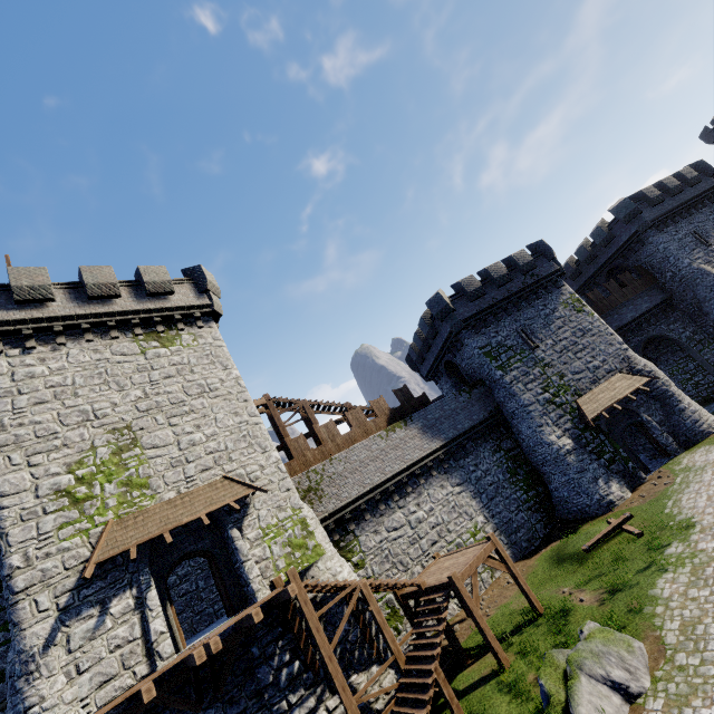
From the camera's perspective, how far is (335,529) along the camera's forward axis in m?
18.7

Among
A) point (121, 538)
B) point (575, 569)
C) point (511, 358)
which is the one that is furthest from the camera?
point (511, 358)

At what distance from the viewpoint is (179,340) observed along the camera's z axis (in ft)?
61.0

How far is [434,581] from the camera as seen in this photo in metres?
14.8

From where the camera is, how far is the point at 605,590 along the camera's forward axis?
13.6 meters

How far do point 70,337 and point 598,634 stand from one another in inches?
890

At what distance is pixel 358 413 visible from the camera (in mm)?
22938

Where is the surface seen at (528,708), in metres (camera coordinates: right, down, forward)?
(4.92, 10.11, 10.25)

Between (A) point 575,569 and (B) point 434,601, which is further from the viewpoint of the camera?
(A) point 575,569

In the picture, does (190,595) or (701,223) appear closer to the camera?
(190,595)

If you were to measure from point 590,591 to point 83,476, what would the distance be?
20.0 metres

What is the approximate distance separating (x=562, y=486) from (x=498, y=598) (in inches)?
316

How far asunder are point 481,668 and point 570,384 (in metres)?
17.8

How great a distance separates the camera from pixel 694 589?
11.1m

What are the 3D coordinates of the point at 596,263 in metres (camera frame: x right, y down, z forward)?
(23.67, -9.21, 35.31)

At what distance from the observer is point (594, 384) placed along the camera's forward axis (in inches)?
957

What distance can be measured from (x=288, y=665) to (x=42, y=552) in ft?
29.9

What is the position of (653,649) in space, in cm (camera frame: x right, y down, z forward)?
(828, 818, 998)

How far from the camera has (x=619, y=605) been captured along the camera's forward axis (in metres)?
12.4

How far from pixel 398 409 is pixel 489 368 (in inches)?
278

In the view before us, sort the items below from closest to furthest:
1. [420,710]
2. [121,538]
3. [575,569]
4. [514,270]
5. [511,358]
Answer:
1. [420,710]
2. [121,538]
3. [575,569]
4. [511,358]
5. [514,270]

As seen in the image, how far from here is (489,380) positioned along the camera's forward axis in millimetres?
25547

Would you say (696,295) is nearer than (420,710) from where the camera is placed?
No
